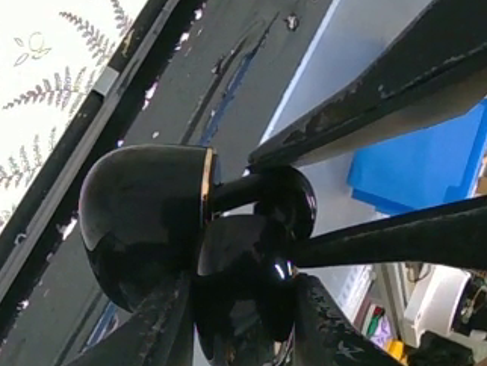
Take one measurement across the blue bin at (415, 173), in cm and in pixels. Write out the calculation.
Real size ≈ 13.1 cm
Opposite edges: (354, 198), (485, 144)
Size in pixels = √((485 - 354)² + (198 - 144)²) = 142 px
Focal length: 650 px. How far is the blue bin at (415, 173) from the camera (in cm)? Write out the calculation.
Depth = focal length × real size / size in pixels = 650 × 13.1 / 142 = 60.0 cm
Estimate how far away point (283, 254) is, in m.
0.131
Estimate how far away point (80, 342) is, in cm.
32.6
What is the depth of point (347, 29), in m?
0.510
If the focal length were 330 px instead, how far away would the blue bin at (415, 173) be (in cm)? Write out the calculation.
Depth = focal length × real size / size in pixels = 330 × 13.1 / 142 = 30.4 cm
